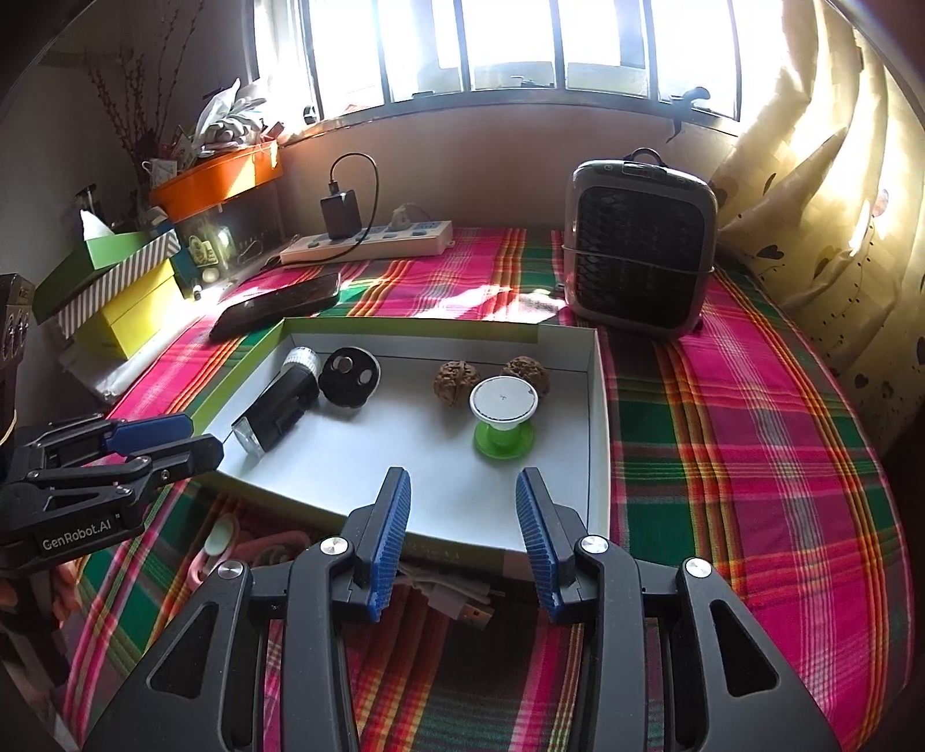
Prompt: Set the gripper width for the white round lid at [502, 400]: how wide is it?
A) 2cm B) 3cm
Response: B

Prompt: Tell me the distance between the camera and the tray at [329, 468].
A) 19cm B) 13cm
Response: A

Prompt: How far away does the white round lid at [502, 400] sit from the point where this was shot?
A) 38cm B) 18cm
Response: B

